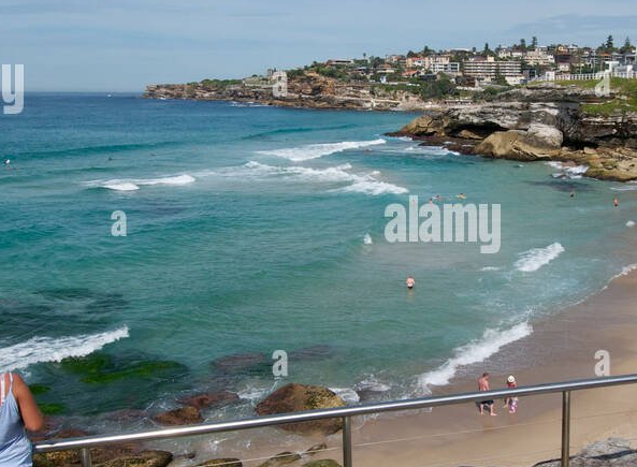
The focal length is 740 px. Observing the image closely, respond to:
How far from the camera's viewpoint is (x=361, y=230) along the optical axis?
38638mm

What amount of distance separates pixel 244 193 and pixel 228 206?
5319mm

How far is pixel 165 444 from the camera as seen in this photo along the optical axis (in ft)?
56.9

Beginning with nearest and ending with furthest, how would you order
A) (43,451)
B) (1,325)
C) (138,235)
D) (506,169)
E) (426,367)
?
(43,451)
(426,367)
(1,325)
(138,235)
(506,169)

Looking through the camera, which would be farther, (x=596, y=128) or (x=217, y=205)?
(x=596, y=128)

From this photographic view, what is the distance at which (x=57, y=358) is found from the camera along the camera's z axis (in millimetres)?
22262

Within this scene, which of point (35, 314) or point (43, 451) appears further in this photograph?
point (35, 314)

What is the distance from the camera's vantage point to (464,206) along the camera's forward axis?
1765 inches

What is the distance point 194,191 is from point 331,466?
40964 millimetres

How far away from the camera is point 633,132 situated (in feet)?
206

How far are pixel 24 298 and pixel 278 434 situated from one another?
1547 centimetres

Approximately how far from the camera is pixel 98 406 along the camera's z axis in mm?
18778

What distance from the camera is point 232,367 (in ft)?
67.7

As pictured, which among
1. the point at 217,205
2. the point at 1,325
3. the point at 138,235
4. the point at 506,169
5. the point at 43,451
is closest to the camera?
the point at 43,451

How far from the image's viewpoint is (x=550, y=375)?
1803cm

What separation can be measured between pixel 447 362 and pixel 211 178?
43875mm

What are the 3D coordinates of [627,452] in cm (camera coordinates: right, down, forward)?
(295, 209, 654)

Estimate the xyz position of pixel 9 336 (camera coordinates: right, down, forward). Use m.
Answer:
(-9.33, 3.25, 24.50)

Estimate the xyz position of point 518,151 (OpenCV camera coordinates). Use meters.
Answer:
(19.32, -7.89, 69.22)

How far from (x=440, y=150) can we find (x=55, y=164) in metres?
37.1

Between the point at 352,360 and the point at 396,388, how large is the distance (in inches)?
97.8

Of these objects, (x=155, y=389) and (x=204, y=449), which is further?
(x=155, y=389)

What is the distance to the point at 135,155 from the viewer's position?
8034cm
